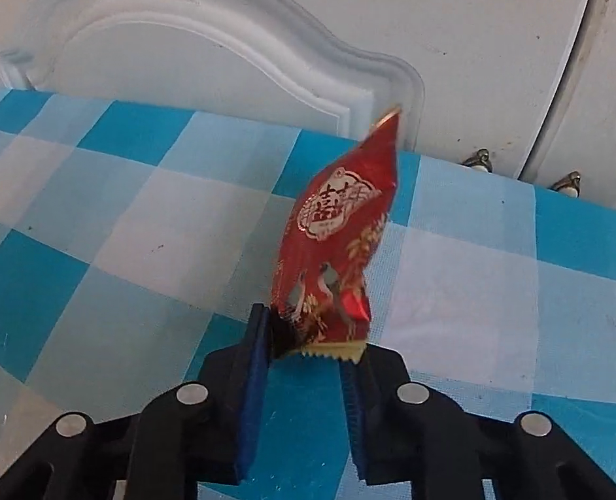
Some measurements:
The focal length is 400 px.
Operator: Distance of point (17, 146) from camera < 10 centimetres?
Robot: no
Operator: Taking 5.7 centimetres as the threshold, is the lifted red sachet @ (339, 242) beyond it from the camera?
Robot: yes
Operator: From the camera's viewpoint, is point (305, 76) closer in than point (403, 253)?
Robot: no
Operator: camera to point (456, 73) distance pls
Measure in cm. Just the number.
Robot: 15.6
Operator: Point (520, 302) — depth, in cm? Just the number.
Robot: 13.8
